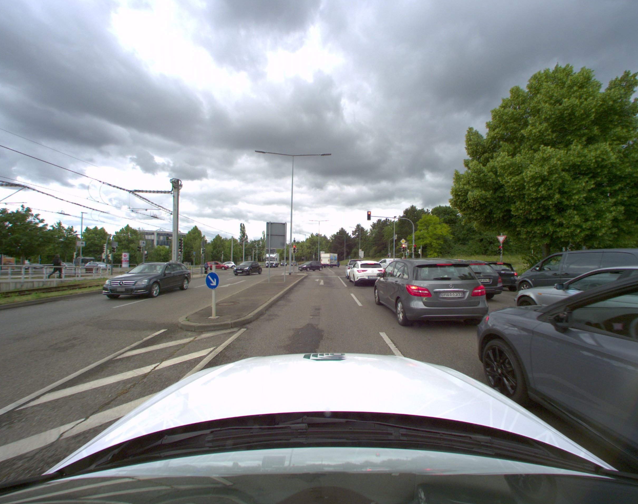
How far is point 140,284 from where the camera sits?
10.3 meters

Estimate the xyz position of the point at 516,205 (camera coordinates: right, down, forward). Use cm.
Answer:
(1076, -249, 1385)

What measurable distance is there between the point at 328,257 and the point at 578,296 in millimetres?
56619

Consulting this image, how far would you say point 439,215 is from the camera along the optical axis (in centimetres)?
7741

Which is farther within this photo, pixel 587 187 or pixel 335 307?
pixel 587 187

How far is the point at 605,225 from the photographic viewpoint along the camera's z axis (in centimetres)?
1181

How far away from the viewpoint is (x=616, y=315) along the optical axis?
6.58 feet

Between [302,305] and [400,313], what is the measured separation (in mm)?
3528

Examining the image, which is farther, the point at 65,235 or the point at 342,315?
the point at 65,235

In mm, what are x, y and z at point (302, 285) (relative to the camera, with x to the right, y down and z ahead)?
(-959, 1944, 14792)

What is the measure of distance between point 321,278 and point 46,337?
1691 cm

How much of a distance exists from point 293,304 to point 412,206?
71.2 metres

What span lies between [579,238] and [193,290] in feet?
62.7

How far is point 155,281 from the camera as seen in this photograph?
10712 mm

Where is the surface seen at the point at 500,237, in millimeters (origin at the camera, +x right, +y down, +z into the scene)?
(17685, -1407, 24762)

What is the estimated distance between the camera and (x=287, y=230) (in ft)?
53.0

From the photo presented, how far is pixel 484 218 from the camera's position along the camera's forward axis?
15.4 meters

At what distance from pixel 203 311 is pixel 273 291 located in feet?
15.3

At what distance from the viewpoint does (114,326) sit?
6.01 m

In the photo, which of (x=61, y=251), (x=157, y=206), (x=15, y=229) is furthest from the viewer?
(x=61, y=251)

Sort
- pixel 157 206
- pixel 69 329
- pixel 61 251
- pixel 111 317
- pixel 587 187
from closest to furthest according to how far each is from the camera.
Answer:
1. pixel 69 329
2. pixel 111 317
3. pixel 587 187
4. pixel 157 206
5. pixel 61 251

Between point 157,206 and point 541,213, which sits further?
point 157,206

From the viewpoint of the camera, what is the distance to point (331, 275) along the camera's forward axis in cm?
2433
